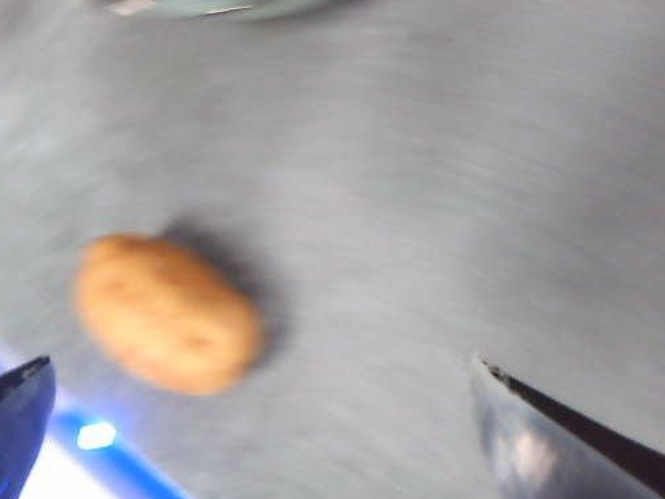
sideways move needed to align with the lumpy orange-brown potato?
left 0.054 m
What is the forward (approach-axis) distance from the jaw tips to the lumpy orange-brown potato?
0.132 m
